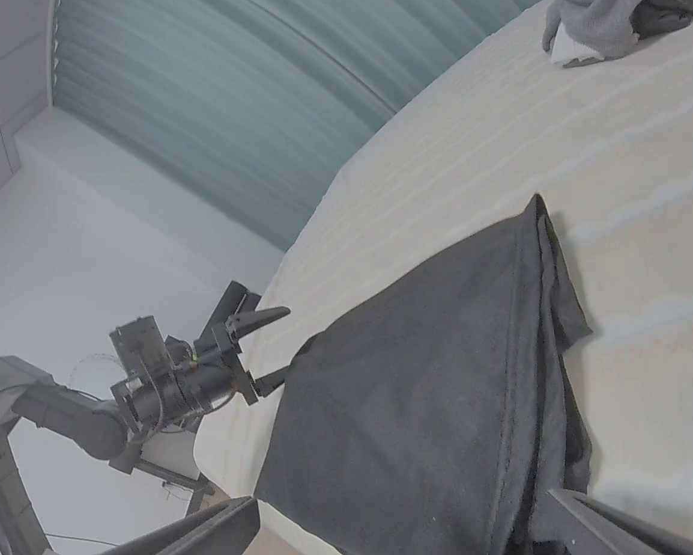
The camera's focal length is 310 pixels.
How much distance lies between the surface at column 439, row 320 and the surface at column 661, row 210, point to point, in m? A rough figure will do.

0.15

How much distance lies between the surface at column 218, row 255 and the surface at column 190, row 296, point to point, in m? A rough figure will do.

0.43

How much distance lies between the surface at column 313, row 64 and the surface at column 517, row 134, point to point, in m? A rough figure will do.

1.59

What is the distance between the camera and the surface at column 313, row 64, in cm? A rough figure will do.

153

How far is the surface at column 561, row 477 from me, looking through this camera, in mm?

83

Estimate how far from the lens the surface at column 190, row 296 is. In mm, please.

2555

